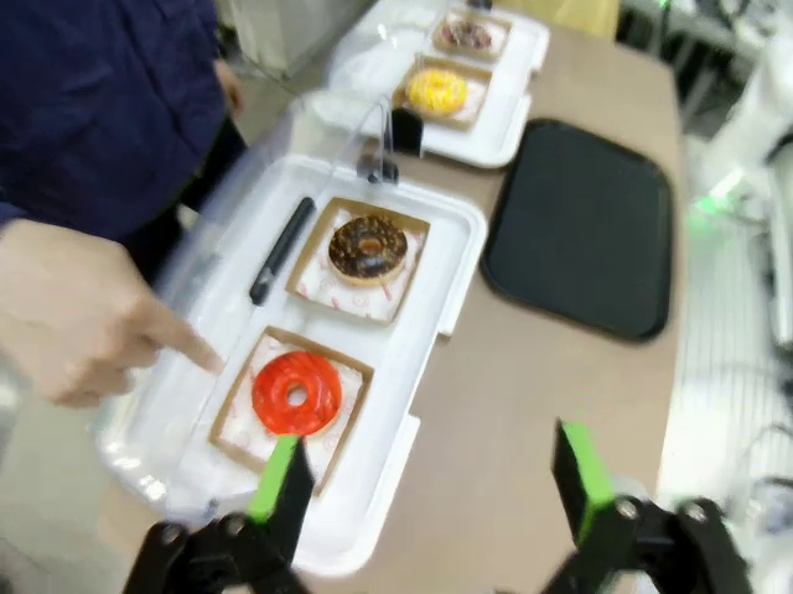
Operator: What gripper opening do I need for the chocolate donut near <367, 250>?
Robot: About 9.1 centimetres
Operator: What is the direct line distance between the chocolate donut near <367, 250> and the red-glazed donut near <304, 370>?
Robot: About 16.1 centimetres
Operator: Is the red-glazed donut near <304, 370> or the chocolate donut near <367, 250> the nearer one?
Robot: The red-glazed donut
